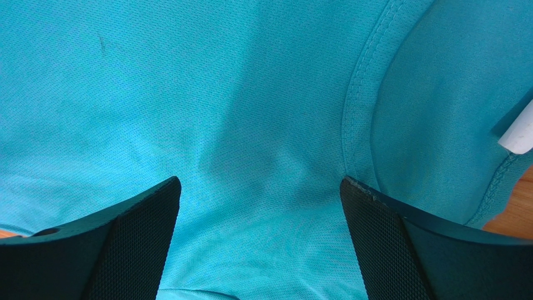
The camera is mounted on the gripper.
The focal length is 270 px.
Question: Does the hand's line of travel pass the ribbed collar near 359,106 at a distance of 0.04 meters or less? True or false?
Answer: False.

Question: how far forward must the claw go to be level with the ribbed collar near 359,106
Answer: 17 millimeters.

